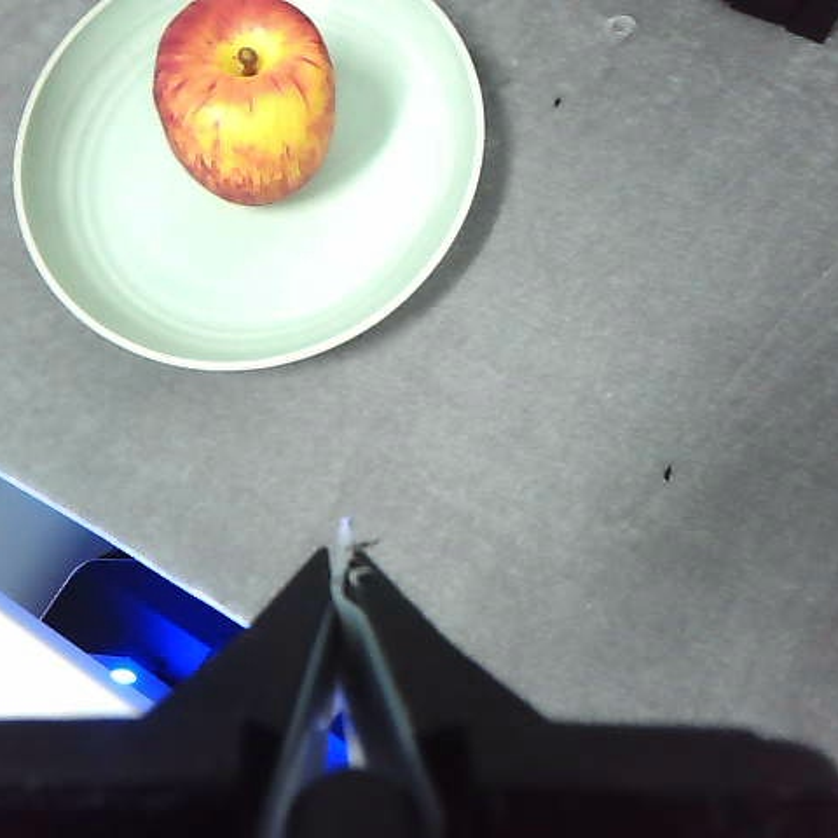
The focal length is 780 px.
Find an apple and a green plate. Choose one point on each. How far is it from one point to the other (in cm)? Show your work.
Apple: at (245, 79), depth ~ 28.3 cm
Green plate: at (198, 280), depth ~ 34.0 cm
Gap in the image plane ~ 6.8 cm
Depth gap = 34.0 - 28.3 = 5.7 cm
Straight-line distance = sqrt(gap in the image plane**2 + depth gap**2) = sqrt(6.8**2 + 5.7**2) = 8.9 cm
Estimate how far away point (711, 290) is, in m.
0.315
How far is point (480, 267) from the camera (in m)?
0.330
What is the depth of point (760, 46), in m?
0.337
